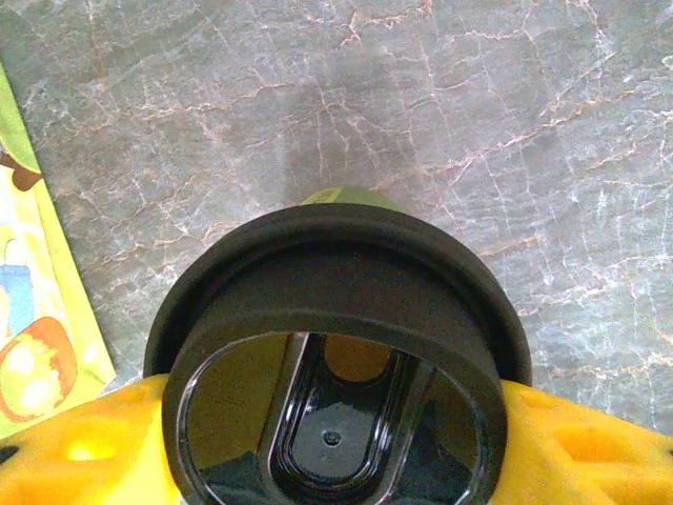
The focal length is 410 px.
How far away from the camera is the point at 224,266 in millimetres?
83

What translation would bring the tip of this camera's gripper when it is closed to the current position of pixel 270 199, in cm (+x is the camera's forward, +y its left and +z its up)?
(9.8, 3.3, 5.8)

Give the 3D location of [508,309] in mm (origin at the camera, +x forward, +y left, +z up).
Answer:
(86, -35, -13)

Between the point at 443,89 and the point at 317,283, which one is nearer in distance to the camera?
the point at 317,283

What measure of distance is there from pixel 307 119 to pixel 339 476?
0.14m

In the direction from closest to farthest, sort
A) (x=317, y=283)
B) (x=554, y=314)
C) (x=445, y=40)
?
(x=317, y=283)
(x=445, y=40)
(x=554, y=314)

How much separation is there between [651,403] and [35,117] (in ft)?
1.13

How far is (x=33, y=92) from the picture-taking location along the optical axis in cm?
17.7

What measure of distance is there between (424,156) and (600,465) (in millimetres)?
143

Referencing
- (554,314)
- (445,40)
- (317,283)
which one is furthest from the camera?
(554,314)

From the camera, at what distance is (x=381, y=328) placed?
0.215 feet

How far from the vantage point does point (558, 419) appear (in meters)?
0.07

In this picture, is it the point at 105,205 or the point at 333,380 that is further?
the point at 105,205

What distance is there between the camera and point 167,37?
0.17 m

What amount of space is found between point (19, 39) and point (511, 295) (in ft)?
0.82

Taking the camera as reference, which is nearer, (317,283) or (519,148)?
(317,283)

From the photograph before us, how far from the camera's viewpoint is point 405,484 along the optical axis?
83mm

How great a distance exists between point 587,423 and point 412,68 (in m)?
0.15

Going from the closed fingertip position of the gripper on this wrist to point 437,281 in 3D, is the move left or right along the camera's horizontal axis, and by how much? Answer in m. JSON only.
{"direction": "right", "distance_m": 0.019}

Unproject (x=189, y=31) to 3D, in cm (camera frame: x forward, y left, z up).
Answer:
(16.7, 6.2, 8.9)

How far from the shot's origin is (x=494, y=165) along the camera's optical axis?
18.4 centimetres

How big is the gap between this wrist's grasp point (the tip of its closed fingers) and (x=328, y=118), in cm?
12.5

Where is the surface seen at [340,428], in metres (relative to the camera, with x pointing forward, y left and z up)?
(0.085, 0.000, -0.037)

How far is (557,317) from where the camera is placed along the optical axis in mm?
210

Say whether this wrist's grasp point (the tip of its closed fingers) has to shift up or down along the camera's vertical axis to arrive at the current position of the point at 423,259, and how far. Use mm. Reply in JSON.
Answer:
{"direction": "up", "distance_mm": 33}

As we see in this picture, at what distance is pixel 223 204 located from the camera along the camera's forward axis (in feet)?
0.63

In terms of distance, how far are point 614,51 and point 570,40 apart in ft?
0.06
